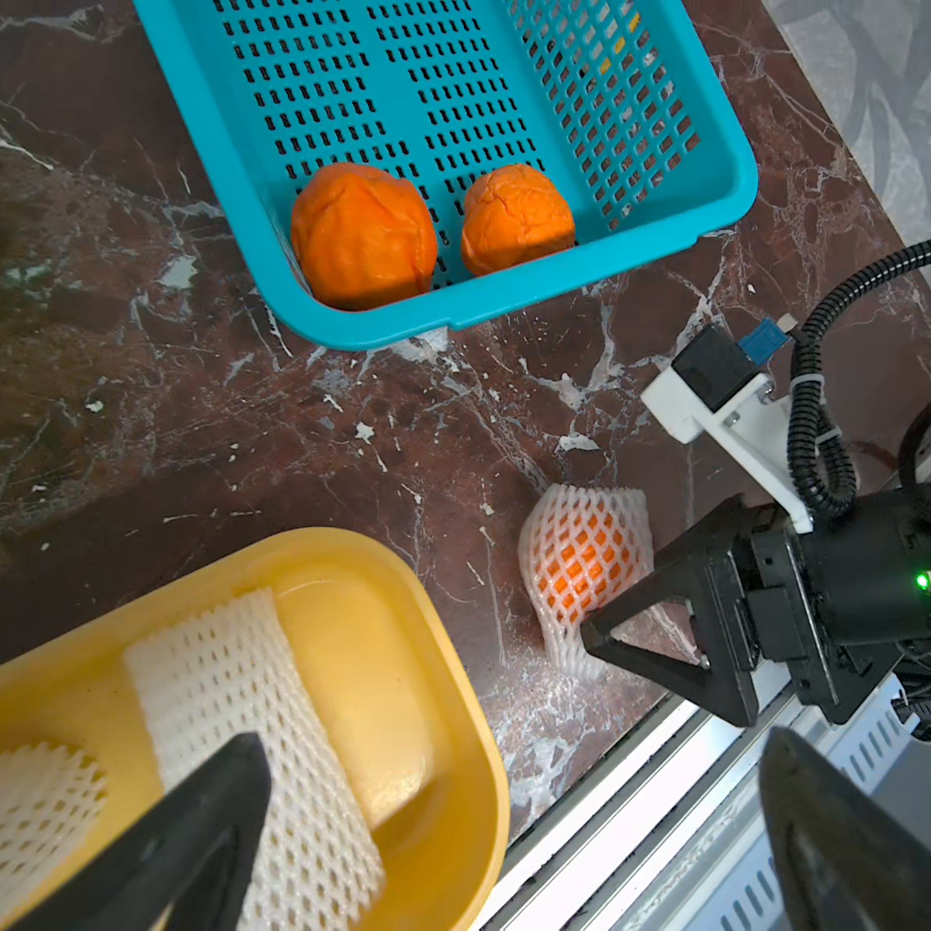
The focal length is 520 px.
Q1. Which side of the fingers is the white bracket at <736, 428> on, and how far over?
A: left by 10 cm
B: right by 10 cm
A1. B

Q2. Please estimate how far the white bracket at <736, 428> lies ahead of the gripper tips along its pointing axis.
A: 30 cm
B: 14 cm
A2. B

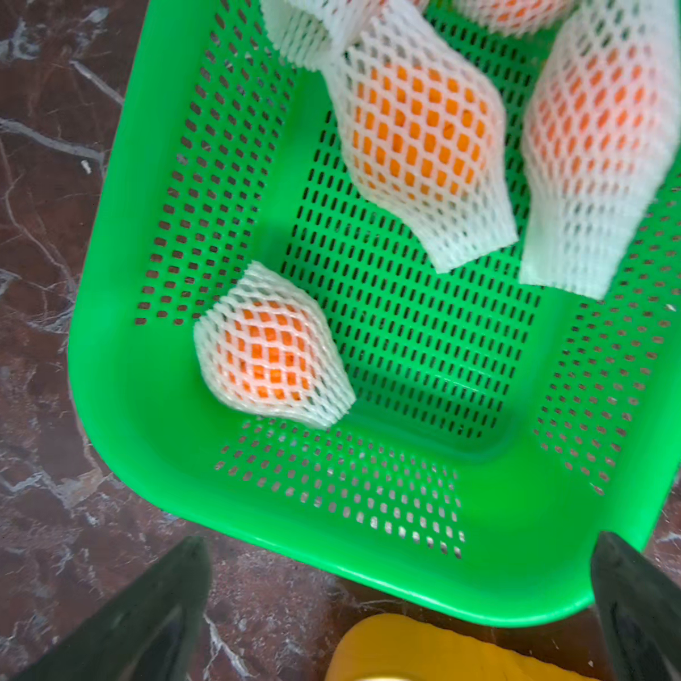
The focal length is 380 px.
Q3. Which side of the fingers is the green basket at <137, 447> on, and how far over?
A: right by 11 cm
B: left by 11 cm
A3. B

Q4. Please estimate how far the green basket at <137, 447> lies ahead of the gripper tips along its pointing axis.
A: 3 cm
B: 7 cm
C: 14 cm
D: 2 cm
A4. B

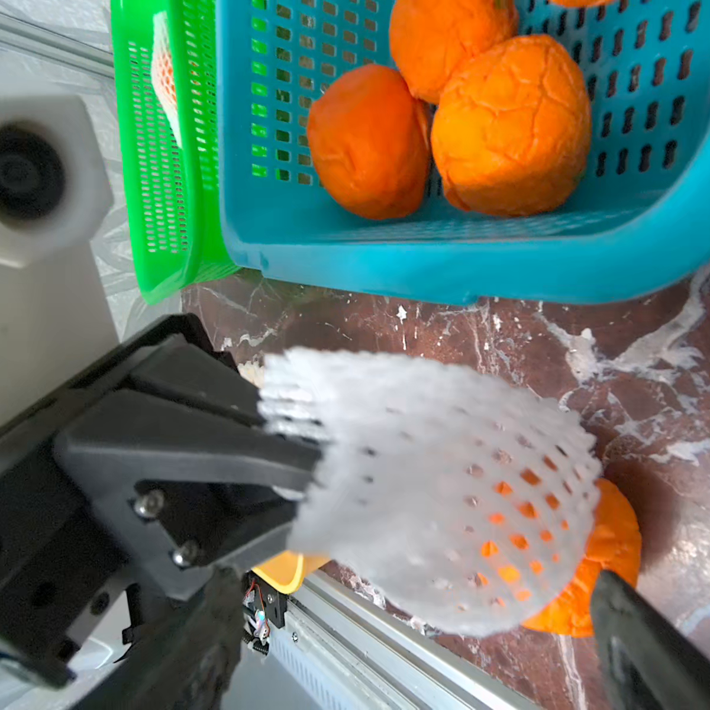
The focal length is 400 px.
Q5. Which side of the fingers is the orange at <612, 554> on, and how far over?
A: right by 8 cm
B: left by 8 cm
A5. A

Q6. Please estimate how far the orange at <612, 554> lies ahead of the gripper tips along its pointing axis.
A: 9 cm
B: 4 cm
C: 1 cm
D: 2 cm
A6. B

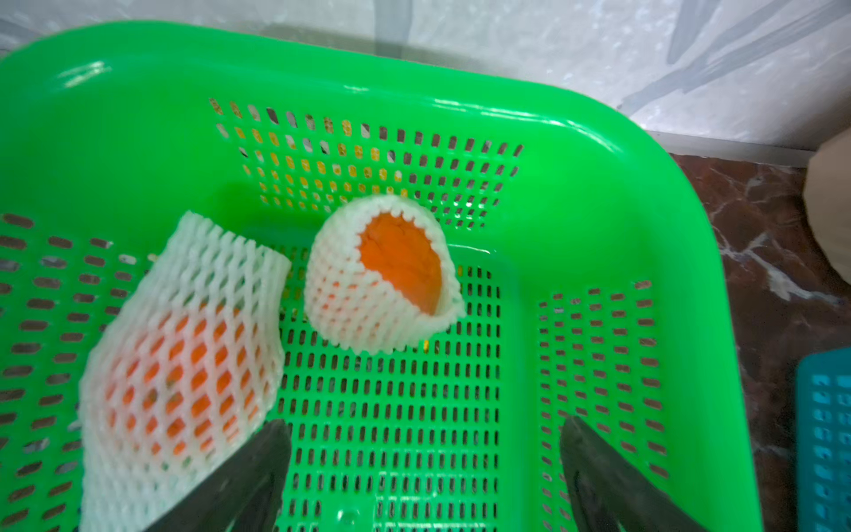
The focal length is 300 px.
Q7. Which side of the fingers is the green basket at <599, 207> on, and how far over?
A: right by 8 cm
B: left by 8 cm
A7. A

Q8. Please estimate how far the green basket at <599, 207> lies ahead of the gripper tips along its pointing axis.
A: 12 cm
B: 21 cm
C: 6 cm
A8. C

